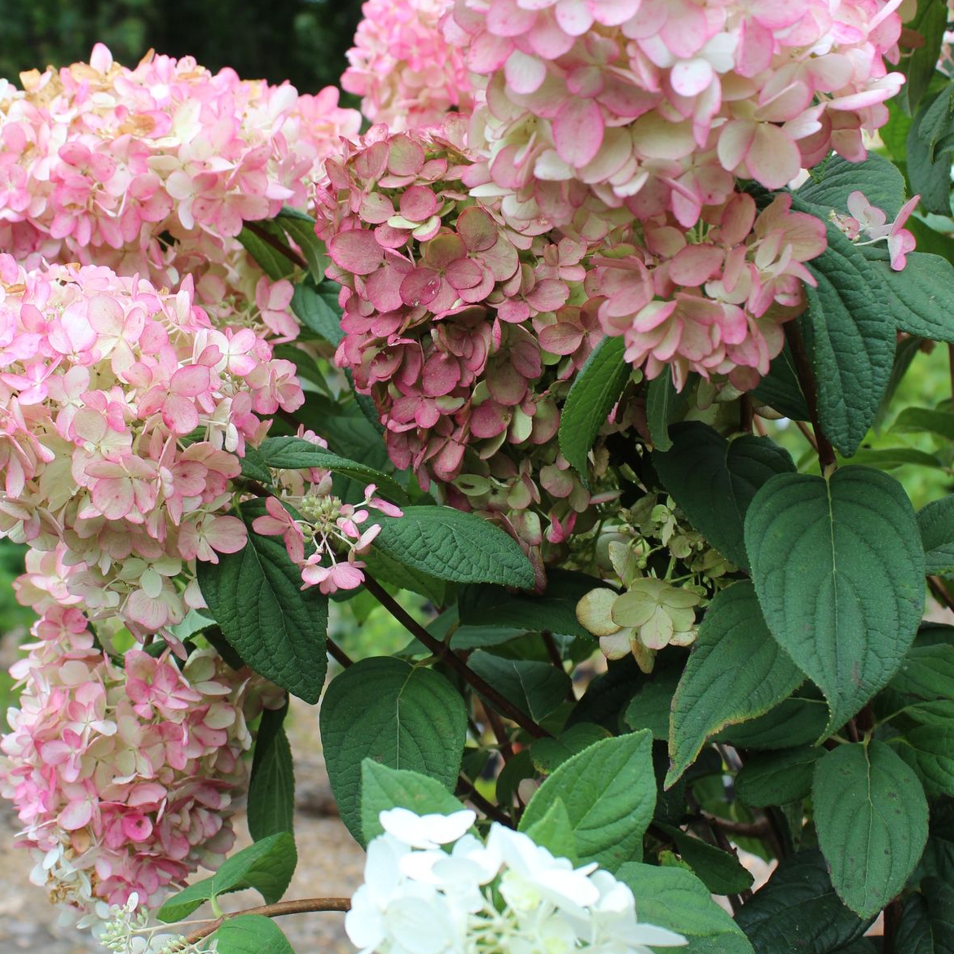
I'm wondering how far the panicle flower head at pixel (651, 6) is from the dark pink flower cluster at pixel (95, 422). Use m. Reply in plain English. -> The distance of the dark pink flower cluster at pixel (95, 422) from the panicle flower head at pixel (651, 6) is about 0.236 metres.
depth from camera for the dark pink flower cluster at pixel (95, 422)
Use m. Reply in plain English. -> From the lens, the dark pink flower cluster at pixel (95, 422) is about 0.701 metres away.
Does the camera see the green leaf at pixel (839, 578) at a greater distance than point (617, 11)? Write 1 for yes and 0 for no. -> 1
